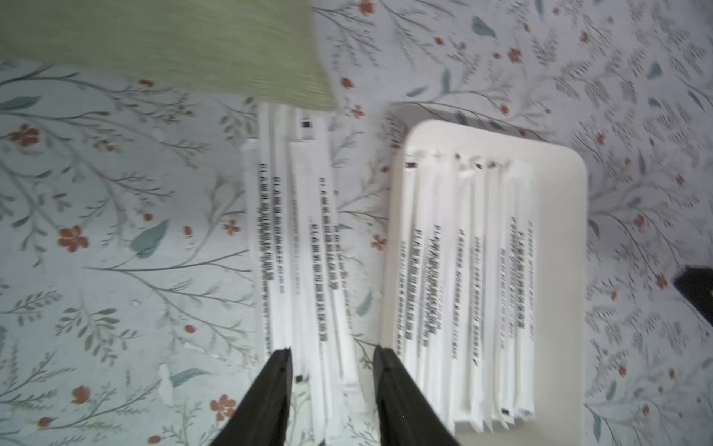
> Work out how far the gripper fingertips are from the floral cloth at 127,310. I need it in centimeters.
It's 17.8 cm.
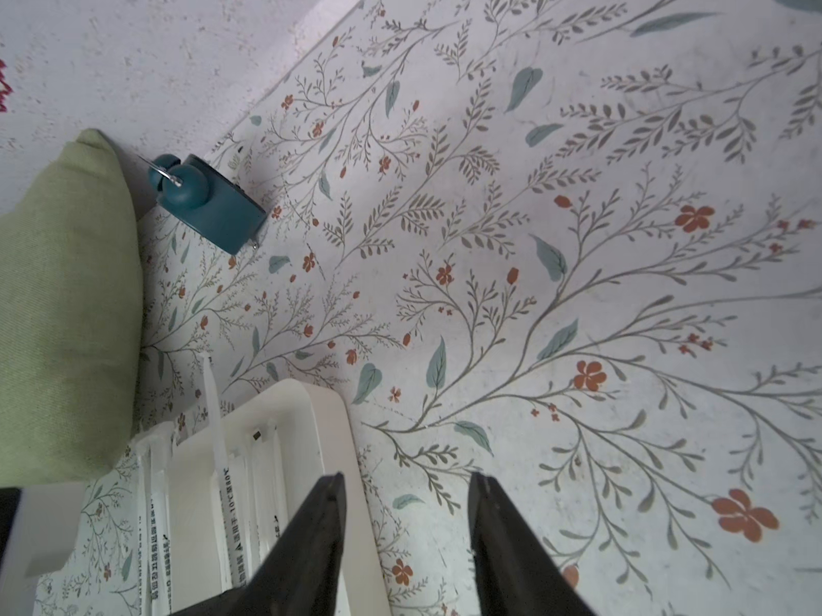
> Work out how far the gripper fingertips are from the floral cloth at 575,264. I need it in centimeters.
It's 16.1 cm.
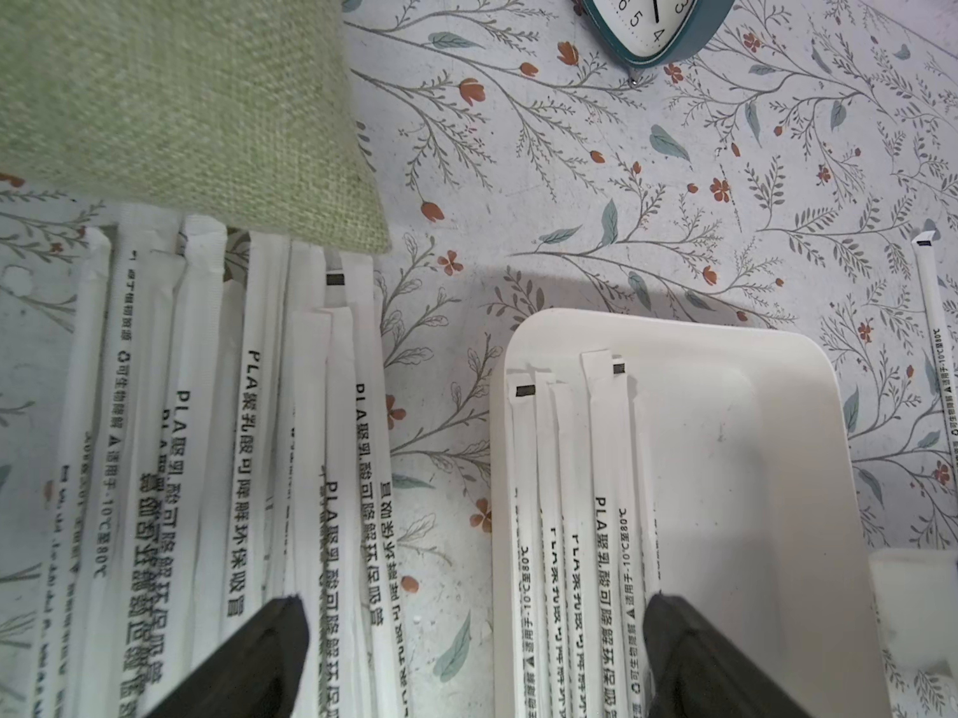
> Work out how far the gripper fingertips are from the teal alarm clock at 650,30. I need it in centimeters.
It's 29.3 cm.
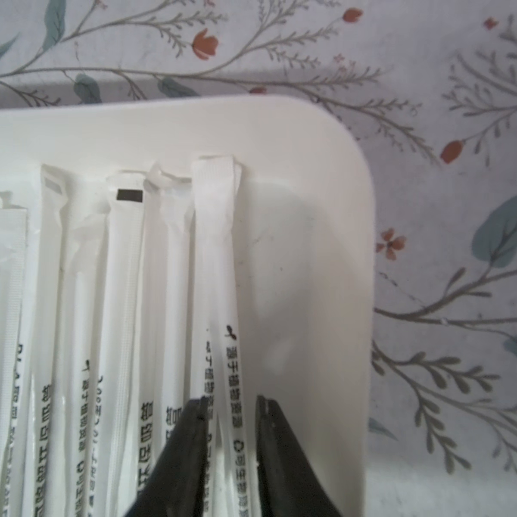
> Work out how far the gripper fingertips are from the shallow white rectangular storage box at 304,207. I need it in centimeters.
It's 7.5 cm.
